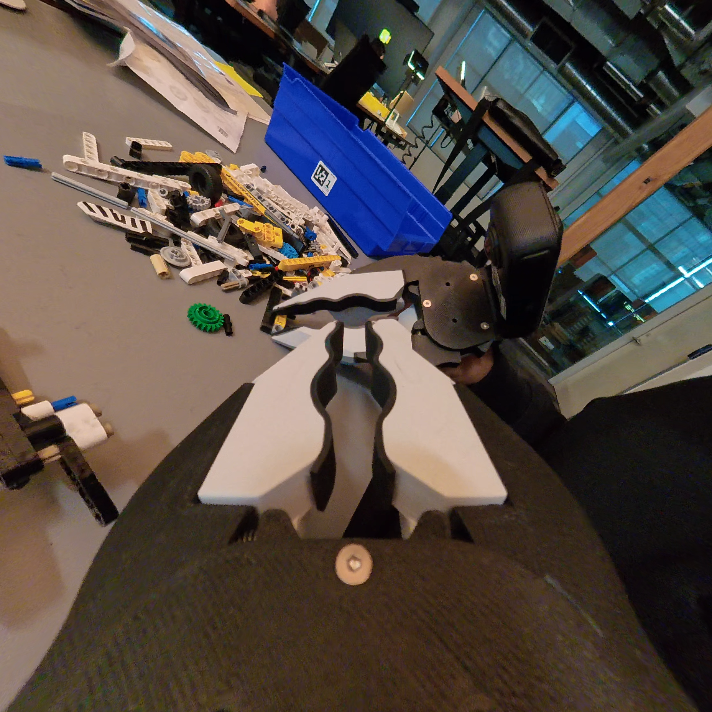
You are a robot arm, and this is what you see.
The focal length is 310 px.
Q1. Who is nearer to the camera, the spot at pixel (110, 228) or the grey table at pixel (91, 305)?
A1. grey table at pixel (91, 305)

Q2. So how far away from us is the blue bin at pixel (349, 177) in this picture? Use millimeters. Number only.
A2. 436

Q3. I need the actual distance from the grey table at pixel (91, 305) to the blue bin at pixel (349, 177), not the on-screen one. Use millimeters. Number only.
A3. 377

